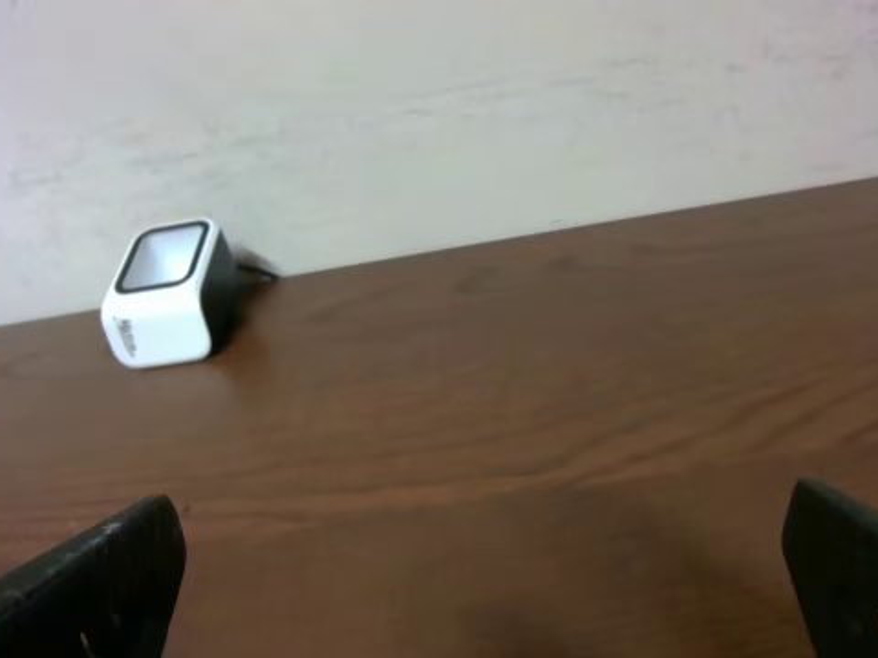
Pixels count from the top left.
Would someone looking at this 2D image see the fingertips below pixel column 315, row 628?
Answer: no
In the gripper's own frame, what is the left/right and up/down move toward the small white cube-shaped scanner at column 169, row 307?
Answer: 242 mm left, 111 mm down
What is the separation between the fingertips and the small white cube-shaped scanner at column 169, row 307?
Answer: roughly 448 mm
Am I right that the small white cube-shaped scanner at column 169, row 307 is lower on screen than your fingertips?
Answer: no
